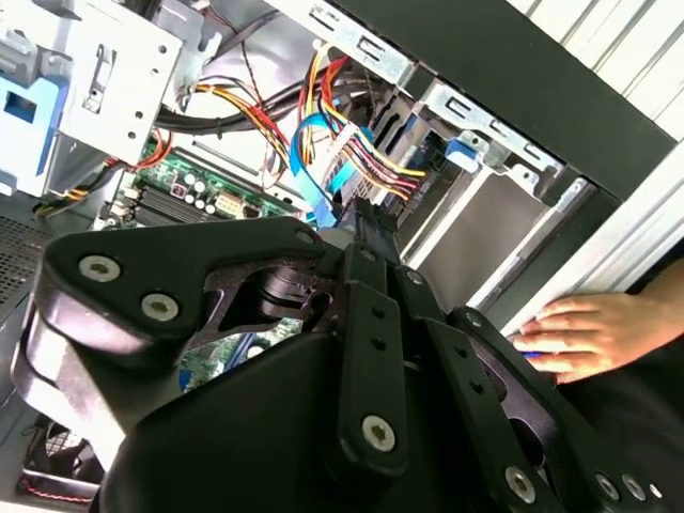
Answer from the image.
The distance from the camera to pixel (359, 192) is 267 millimeters.
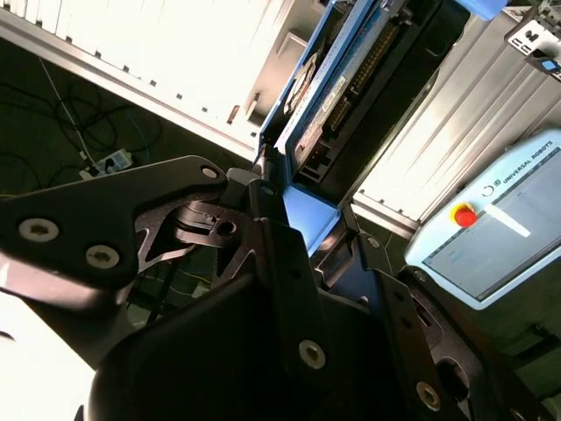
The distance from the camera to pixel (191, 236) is 106 millimeters.
